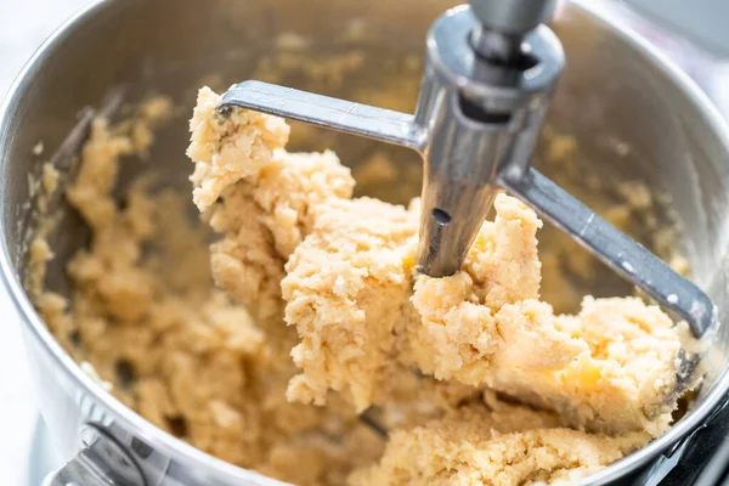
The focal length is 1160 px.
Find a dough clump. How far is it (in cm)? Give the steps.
Pixel: (425, 315)
Endpoints: (192, 176), (648, 439)
Span in pixels = sqrt((648 - 192)^2 + (439 - 176)^2) = 526 px
Real span ≈ 13.3 cm
Distance from the camera = focal length * real span / span in pixels = 1160 * 13.3 / 526 = 29.3 cm
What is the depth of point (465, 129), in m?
0.236
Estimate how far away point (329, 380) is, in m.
0.302
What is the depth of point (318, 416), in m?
0.369
